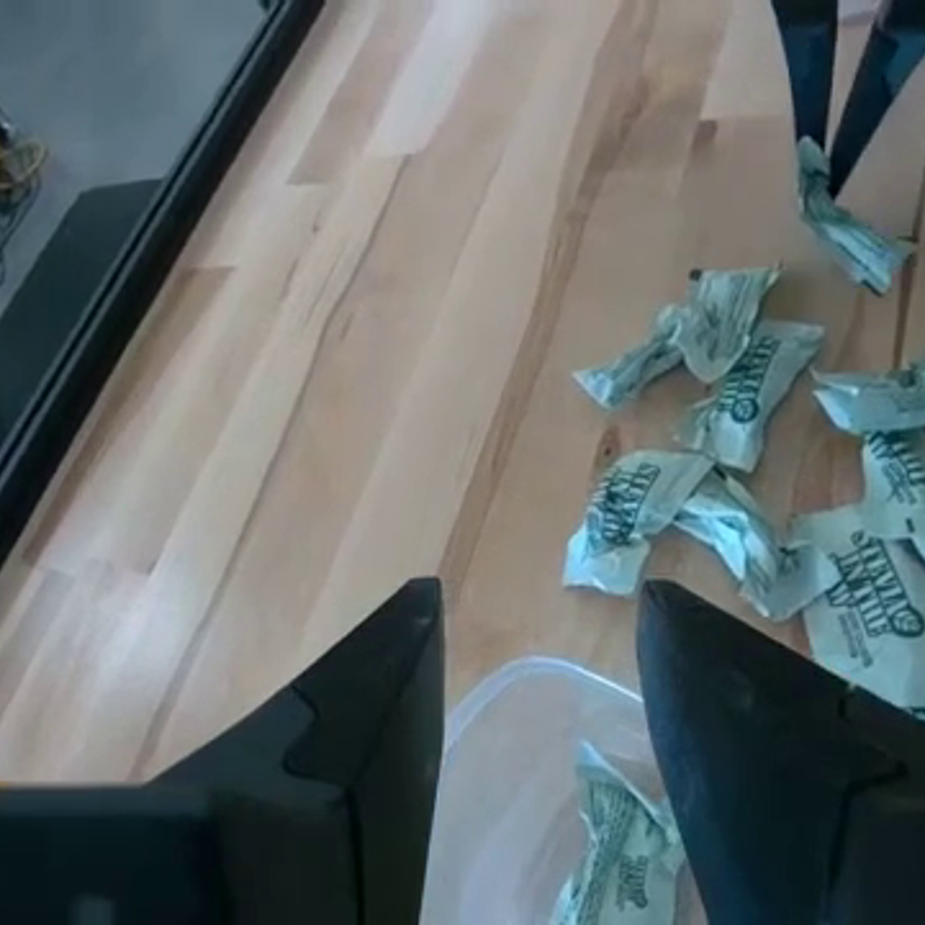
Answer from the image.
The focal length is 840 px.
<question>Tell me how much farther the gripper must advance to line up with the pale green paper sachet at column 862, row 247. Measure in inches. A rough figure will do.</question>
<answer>7</answer>
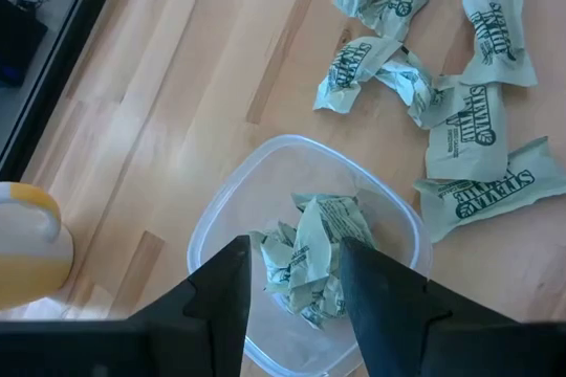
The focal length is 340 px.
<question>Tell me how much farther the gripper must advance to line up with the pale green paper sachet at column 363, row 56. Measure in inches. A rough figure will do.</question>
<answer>4</answer>
